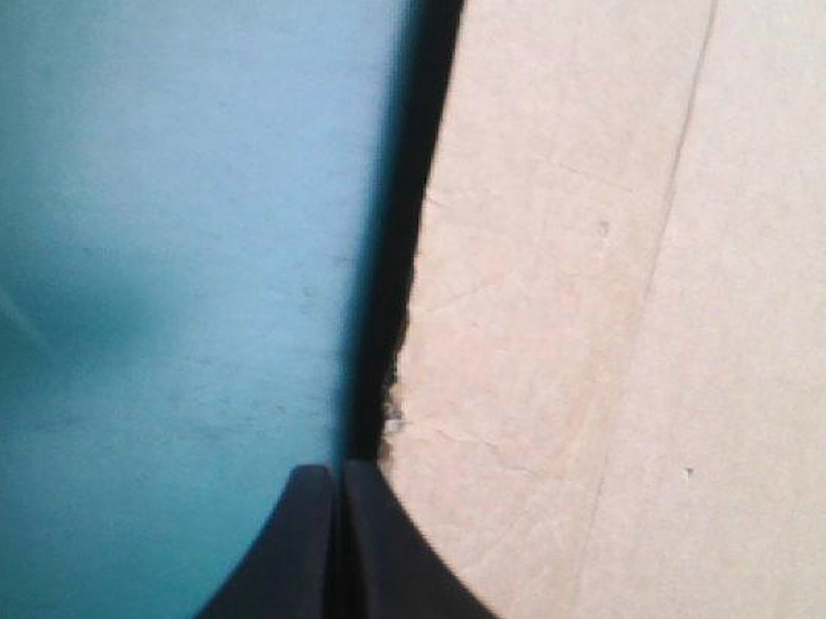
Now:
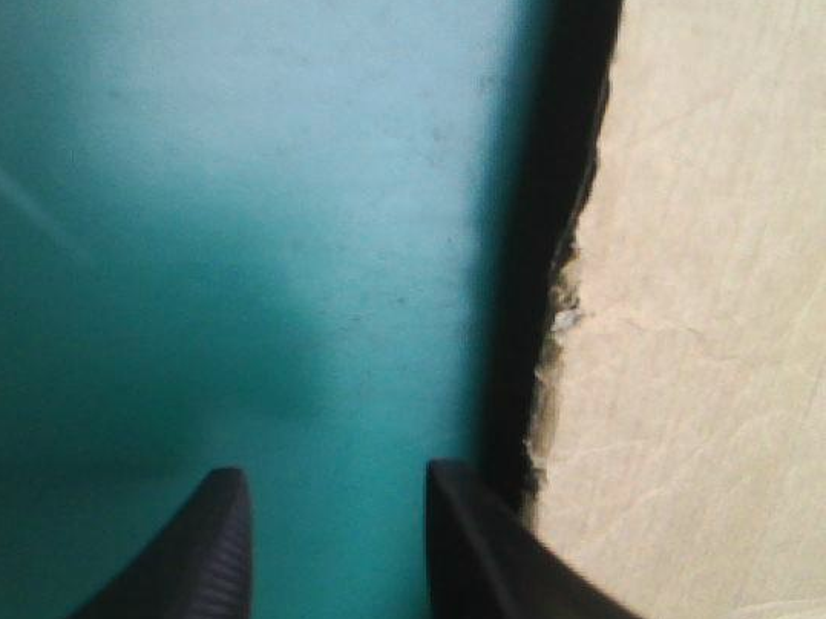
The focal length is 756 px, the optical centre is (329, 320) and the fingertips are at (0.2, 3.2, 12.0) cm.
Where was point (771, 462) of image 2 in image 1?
[565, 561]
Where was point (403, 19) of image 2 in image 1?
[282, 216]
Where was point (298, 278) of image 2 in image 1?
[205, 385]
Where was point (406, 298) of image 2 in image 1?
[285, 406]
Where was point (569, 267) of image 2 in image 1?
[394, 389]
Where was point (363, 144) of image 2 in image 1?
[255, 295]
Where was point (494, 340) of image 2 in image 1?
[347, 441]
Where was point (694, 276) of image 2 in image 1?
[486, 404]
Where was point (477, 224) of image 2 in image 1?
[336, 357]
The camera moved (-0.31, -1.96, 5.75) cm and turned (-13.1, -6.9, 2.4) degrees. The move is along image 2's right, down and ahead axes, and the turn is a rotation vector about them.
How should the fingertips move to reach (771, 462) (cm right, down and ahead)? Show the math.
In image 1: (565, 561)
Lens distortion: small
With the camera's turn undone = (565, 561) rotated by (13.1, 6.9, -2.4) degrees = (663, 375)
Disparity in x = 663 - 771 = -108 px
Pixels from centre = 663 - 329 = 334 px
Depth = (focal length · move right - pixels from centre · move ahead) / disparity = (756 · (-0.31) - 334 · 5.75) / (-108) = (-234.36 - 1920.5) / (-108) = -2154.86 / (-108) = 20.0 cm
Right of the camera = (x - centre x) · depth / focal length = (771 - 329) · 20.0 / 756 = 11.7 cm
Down from the camera = (y - centre y) · depth / focal length = (462 - 320) · 20.0 / 756 = 3.8 cm
Offset = (right, down, depth) - fingertips = (11.7, 3.8, 20.0) - (0.2, 3.2, 12.0) = (11.5, 0.6, 8.0) cm
Would the fingertips close on that exact spot? no
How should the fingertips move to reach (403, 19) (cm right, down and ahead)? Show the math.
In image 1: (282, 216)
Lens distortion: small
With the camera's turn undone = (282, 216) rotated by (13.1, 6.9, -2.4) degrees = (365, 31)
Disparity in x = 365 - 403 = -38 px
Pixels from centre = 365 - 329 = 36 px
Depth = (focal length · move right - pixels from centre · move ahead) / disparity = (756 · (-0.31) - 36 · 5.75) / (-38) = (-234.36 - 207) / (-38) = -441.36 / (-38) = 11.6 cm
Right of the camera = (x - centre x) · depth / focal length = (403 - 329) · 11.6 / 756 = 1.1 cm
Down from the camera = (y - centre y) · depth / focal length = (19 - 320) · 11.6 / 756 = -4.6 cm
Offset = (right, down, depth) - fingertips = (1.1, -4.6, 11.6) - (0.2, 3.2, 12.0) = (0.9, -7.8, -0.4) cm
Would the fingertips close on that exact spot? no
